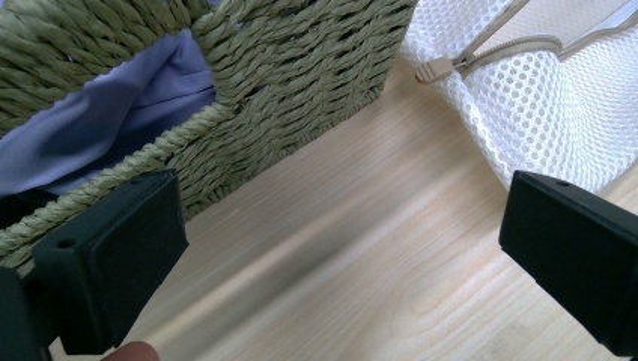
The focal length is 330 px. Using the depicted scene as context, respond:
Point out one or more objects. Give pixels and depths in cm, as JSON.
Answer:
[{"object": "lilac cloth", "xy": [106, 119], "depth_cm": 10.1}, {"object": "green woven basket", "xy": [301, 68], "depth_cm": 11.6}]

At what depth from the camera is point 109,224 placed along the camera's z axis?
63 mm

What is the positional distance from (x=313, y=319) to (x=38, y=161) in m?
0.119

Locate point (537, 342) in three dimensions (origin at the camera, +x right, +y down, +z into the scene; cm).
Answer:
(9.9, 7.3, 14.7)

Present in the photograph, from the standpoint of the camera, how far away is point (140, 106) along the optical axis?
0.127m

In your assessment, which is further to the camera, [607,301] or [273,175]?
[273,175]

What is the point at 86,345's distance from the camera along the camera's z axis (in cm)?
6.0

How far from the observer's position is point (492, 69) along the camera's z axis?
0.578ft

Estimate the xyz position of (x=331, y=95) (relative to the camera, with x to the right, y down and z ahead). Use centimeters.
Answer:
(0.6, -3.9, 14.8)

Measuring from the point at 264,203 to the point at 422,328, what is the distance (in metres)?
0.095

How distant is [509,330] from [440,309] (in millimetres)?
32

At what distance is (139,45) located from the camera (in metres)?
0.070

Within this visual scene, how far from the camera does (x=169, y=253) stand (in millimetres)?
82

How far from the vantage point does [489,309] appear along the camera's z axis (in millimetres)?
151

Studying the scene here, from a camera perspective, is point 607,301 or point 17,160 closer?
point 607,301

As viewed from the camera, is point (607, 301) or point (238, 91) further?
point (238, 91)

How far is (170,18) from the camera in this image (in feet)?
0.229

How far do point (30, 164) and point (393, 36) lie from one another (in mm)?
137
